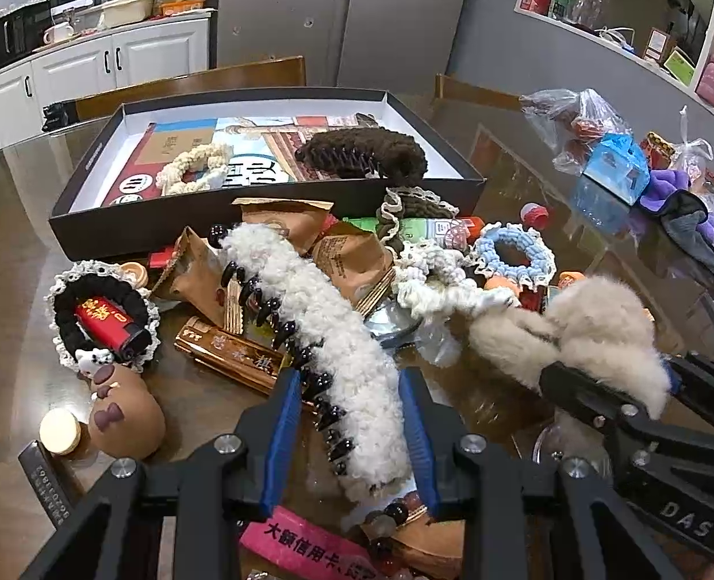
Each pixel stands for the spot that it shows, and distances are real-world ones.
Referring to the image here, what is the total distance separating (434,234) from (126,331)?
0.619 ft

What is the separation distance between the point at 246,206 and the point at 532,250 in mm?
194

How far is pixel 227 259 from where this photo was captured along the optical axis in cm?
14.3

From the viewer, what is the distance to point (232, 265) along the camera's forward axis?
14.0cm

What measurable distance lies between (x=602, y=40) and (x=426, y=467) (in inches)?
45.48

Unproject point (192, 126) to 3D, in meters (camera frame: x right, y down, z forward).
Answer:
(-0.173, -0.172, 0.316)

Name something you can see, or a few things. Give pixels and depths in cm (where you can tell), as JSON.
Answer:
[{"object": "red lighter", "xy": [104, 323], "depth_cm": 14.5}, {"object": "black box", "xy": [267, 175]}]

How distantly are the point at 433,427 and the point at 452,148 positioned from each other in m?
0.26

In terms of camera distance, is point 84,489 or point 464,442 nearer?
point 464,442

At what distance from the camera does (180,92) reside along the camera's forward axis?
464 millimetres

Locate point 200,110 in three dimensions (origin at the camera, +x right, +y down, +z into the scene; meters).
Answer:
(-0.168, -0.194, 0.322)

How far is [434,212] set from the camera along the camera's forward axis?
235 millimetres

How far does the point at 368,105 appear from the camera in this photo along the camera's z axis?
0.38m

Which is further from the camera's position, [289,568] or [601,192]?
[601,192]

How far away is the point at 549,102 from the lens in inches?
26.23

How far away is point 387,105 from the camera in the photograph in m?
0.38

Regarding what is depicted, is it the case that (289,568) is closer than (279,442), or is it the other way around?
(279,442)

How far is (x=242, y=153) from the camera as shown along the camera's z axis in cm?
28.8
